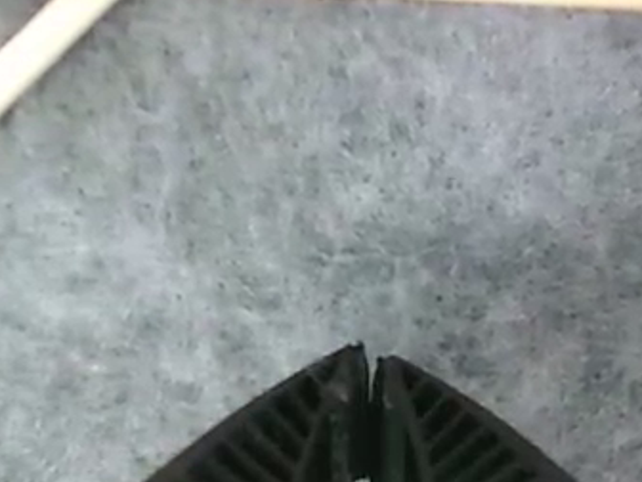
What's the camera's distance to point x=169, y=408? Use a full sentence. Point x=169, y=408 lies at roughly 0.13 m from the camera.
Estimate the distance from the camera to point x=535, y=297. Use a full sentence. The camera is separated from point x=535, y=297 by 0.13 m.
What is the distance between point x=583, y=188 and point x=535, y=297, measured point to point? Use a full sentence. A straight line from point x=583, y=188 to point x=535, y=297 would be 0.02 m long.
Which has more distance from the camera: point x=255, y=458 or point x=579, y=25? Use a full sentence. In this photo, of point x=579, y=25 and point x=255, y=458, the more distant one is point x=579, y=25.
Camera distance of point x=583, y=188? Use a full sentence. The photo places point x=583, y=188 at a depth of 0.13 m.
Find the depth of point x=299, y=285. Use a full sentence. Point x=299, y=285 has a depth from the camera of 0.13 m.
